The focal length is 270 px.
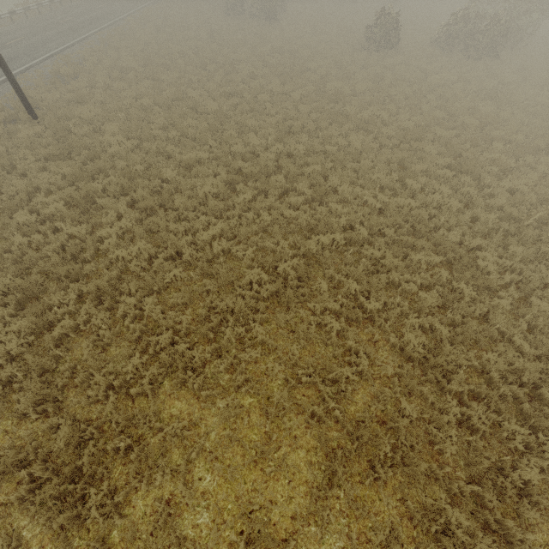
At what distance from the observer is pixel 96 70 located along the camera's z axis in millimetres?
16797

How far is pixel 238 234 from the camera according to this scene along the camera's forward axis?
29.1ft

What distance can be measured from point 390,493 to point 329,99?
18.2 meters

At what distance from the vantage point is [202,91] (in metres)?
15.9

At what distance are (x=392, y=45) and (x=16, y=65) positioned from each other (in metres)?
26.6

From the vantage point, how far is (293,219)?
32.1ft

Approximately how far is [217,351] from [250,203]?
5490 mm

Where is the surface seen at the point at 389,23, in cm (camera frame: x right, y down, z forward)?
(878, -1924, 2105)

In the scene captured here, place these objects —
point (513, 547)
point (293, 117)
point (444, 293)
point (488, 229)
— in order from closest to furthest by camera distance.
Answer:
point (513, 547) → point (444, 293) → point (488, 229) → point (293, 117)

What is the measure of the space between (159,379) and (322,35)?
3140 cm

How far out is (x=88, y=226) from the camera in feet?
28.6

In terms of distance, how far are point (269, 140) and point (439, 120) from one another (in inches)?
382

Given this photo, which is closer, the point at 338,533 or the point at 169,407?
the point at 338,533

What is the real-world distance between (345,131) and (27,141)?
1388cm

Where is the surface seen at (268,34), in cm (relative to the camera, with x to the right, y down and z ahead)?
(-50, -2160, 2473)

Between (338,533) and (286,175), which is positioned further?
(286,175)

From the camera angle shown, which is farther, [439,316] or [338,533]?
[439,316]

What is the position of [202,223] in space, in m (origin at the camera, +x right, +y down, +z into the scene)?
(-2.36, -1.68, 9.04)

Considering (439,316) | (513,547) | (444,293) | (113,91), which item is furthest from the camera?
(113,91)

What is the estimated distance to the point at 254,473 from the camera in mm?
5227

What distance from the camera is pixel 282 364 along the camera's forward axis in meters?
6.34

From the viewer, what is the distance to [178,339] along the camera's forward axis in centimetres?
643

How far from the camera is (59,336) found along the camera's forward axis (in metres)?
6.59
